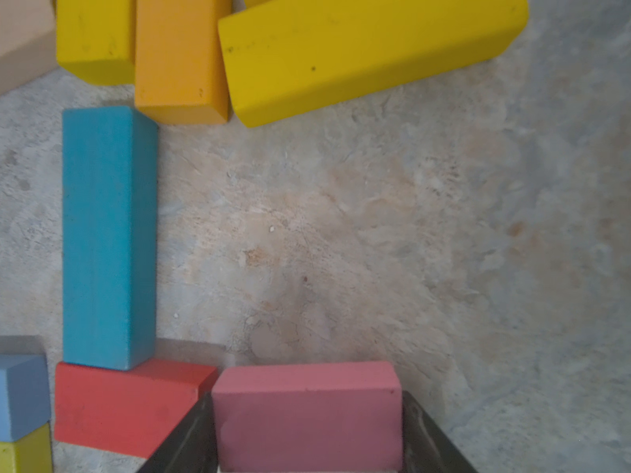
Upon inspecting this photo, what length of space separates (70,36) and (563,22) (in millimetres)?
170

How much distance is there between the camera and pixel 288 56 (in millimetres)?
89

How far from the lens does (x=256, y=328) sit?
10.4 cm

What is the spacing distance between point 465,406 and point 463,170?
0.078 meters

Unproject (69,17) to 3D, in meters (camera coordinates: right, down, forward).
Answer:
(-0.090, -0.074, 0.097)

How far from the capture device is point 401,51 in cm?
8.5

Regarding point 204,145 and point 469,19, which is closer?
point 469,19

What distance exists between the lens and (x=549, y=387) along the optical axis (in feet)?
0.302

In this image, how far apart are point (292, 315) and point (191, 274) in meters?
0.045

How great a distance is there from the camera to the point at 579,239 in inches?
3.62

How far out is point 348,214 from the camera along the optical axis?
0.328ft

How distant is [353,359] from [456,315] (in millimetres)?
40

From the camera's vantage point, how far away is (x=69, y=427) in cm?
9.5

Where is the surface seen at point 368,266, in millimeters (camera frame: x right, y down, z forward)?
(19, 11, 99)

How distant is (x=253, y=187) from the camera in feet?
0.342
